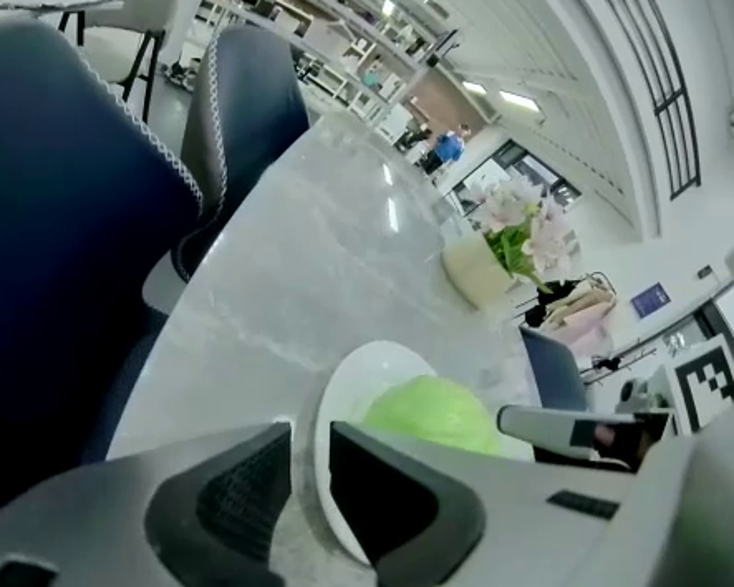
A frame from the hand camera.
closer: pixel <237, 226> or pixel <501, 257>: Pixel <237, 226>.
closer: the white plate at <355, 380> or pixel <287, 388>: Pixel <287, 388>.
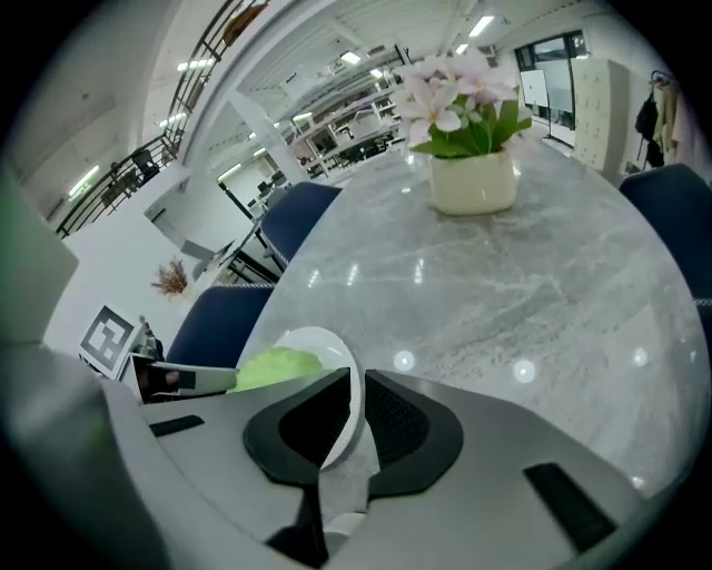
closer: pixel <367, 352> or the plate at <319, 340>: Pixel <367, 352>.
closer: pixel <361, 182> or pixel <246, 355>: Pixel <246, 355>.
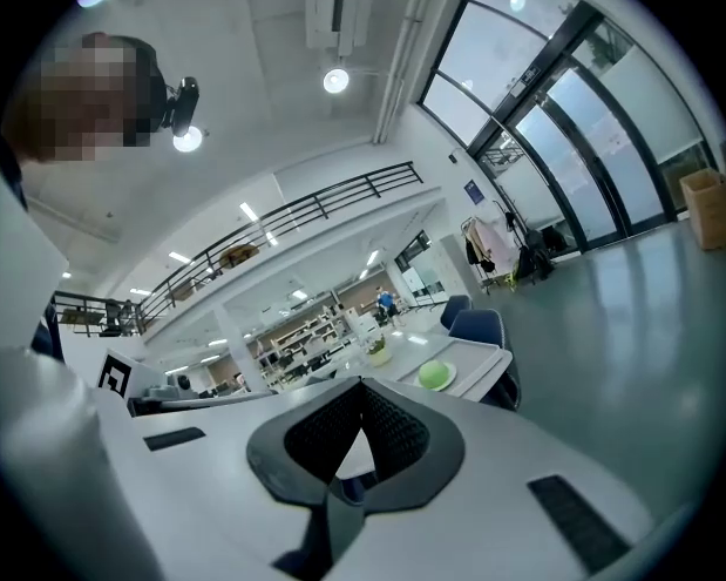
closer: pixel <395, 202> or the vegetable at <434, 372>: The vegetable at <434, 372>.
closer: pixel <310, 193> or pixel <263, 389>: Pixel <263, 389>.
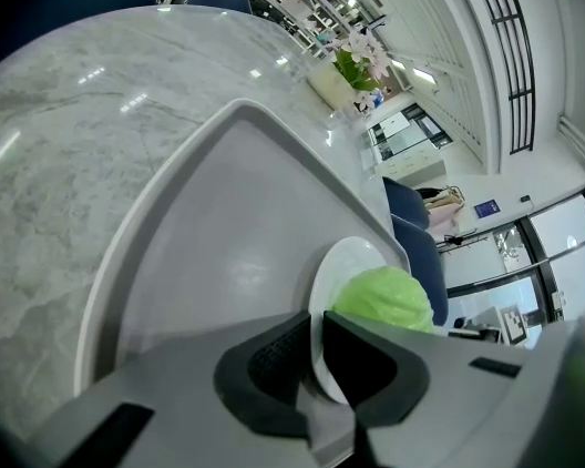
closer: pixel <332, 94> or pixel <430, 170>: Pixel <332, 94>.
closer: pixel <417, 265> or pixel <448, 261>: Pixel <417, 265>.
